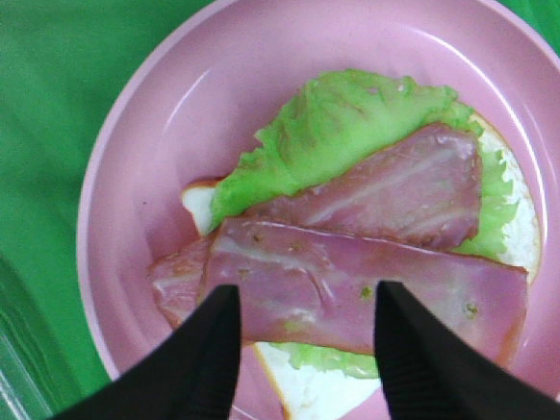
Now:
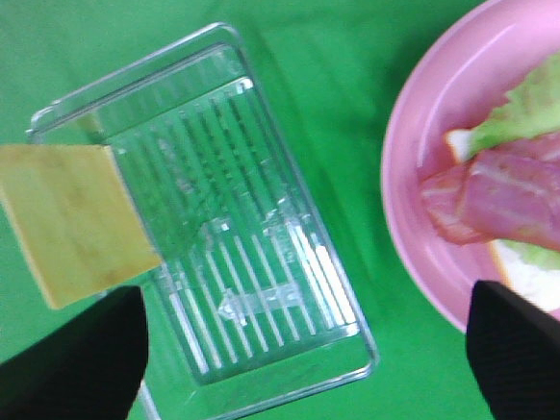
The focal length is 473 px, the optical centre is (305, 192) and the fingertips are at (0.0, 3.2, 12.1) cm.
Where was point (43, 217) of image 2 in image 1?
out of view
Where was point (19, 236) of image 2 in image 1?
out of view
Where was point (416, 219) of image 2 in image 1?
[148, 322]
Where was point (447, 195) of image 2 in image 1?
[188, 284]
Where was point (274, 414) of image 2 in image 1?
out of view
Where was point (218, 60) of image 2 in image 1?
out of view
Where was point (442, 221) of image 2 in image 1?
[182, 322]
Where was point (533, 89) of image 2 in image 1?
[291, 127]
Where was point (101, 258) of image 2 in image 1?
out of view
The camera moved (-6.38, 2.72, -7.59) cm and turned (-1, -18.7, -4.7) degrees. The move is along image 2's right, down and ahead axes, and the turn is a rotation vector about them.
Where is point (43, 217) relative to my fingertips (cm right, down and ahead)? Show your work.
In image 1: out of view, so can't triangulate
Depth: about 25.2 cm
Right of the camera: about -13.8 cm
Down from the camera: about 1.3 cm
From the fingertips = (right, down, depth) - fingertips = (-13.8, 1.3, 25.2) - (0.0, 3.2, 12.1) = (-13.8, -1.9, 13.1) cm
Between the fingers? no
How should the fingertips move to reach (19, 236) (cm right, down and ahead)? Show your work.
In image 1: out of view, so can't triangulate
Depth: about 23.8 cm
Right of the camera: about -14.2 cm
Down from the camera: about 2.2 cm
From the fingertips = (right, down, depth) - fingertips = (-14.2, 2.2, 23.8) - (0.0, 3.2, 12.1) = (-14.2, -1.0, 11.7) cm
Between the fingers? no
